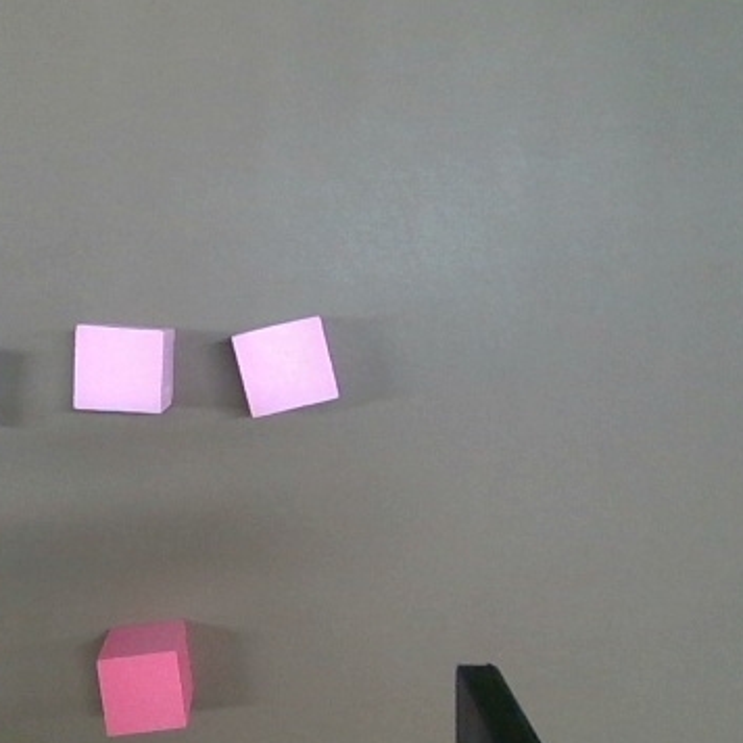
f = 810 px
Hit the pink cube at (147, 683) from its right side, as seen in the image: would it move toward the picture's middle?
no
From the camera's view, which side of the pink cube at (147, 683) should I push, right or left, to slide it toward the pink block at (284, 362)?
left
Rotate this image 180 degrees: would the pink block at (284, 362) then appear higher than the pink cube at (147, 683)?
no
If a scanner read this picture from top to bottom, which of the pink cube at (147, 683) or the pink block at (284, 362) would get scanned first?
the pink block
